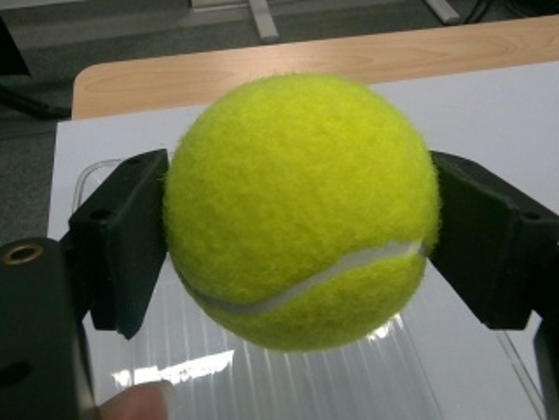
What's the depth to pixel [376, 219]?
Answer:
~0.08 meters
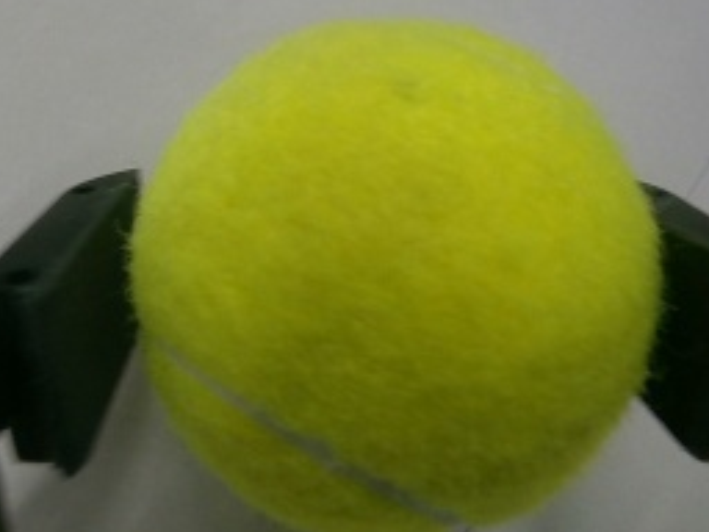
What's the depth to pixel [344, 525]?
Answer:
~0.06 meters
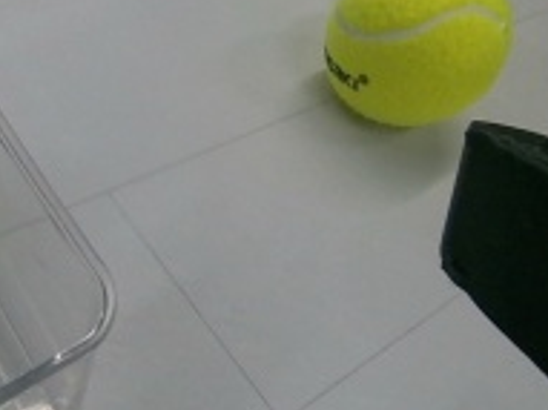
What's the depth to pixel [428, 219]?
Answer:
~0.24 meters
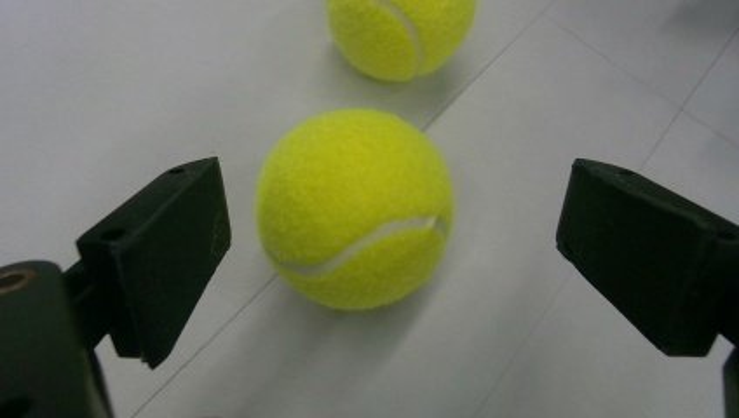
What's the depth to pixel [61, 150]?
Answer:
~0.16 meters
